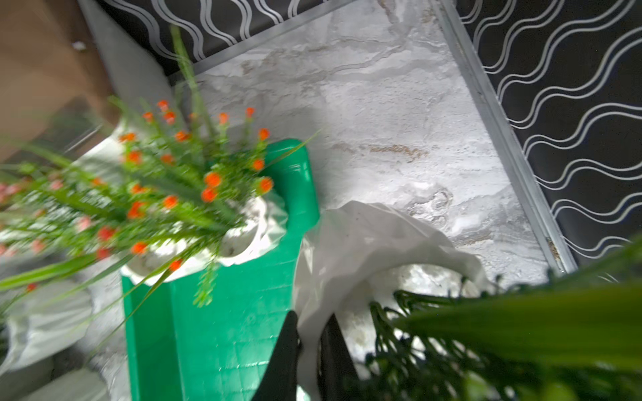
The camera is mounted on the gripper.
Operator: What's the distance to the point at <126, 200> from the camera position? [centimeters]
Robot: 18.9 centimeters
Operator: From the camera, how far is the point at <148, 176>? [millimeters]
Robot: 138 millimeters
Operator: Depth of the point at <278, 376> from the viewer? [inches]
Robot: 2.5 inches
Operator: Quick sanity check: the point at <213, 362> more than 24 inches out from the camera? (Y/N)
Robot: N
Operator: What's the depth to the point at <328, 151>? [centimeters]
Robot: 30.7 centimeters
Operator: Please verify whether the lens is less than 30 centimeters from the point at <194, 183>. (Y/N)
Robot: Y
